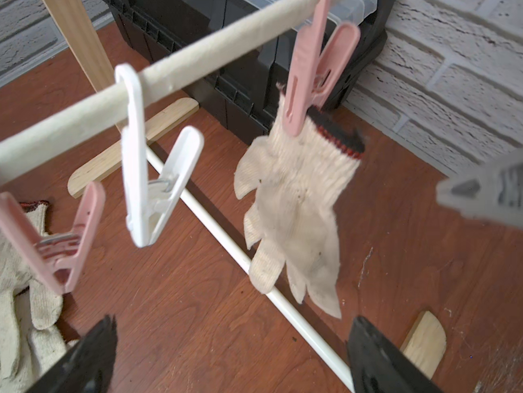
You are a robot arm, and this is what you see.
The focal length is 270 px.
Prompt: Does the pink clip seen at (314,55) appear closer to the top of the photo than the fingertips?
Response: yes

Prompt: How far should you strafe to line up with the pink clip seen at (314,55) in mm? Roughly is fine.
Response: 39 to the right

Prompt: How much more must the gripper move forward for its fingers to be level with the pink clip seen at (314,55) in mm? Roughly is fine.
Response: 84

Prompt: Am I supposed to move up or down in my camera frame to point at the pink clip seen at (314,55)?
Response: up

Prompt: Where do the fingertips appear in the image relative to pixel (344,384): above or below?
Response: above

